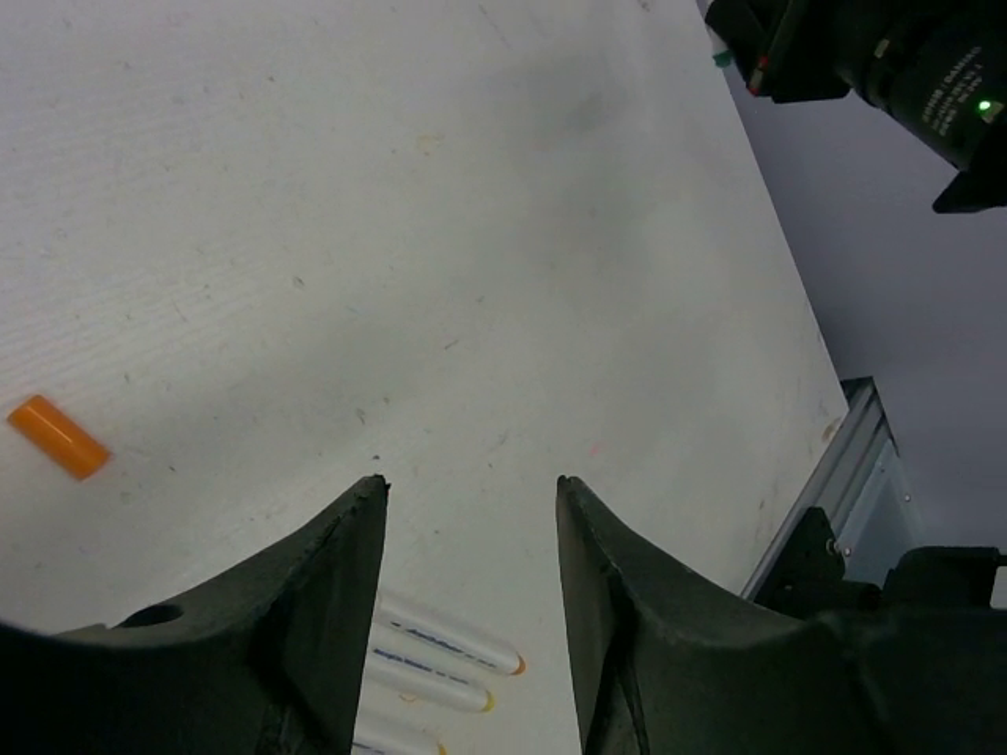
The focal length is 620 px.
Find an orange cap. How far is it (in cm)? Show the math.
Location: (36, 417)
Edges: (46, 452), (71, 422)
Span in pixels = sqrt((71 - 46)^2 + (452 - 422)^2) = 39 px
Physical span ≈ 1.2 cm
Distance = focal length * physical span / span in pixels = 620 * 1.2 / 39 = 19.1 cm
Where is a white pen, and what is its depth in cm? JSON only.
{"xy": [452, 636], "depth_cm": 29.5}
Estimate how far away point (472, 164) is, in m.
0.343
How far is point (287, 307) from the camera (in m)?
0.264
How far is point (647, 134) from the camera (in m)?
0.455
